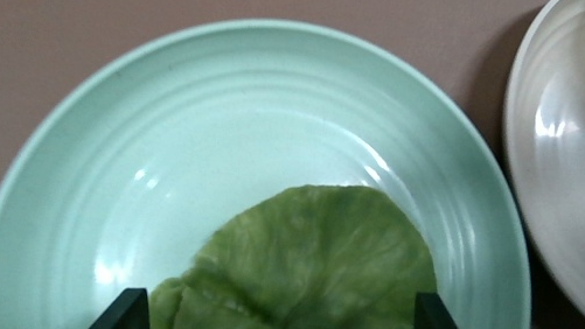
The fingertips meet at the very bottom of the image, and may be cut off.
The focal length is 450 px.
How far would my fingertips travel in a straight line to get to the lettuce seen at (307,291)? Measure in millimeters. 15 mm
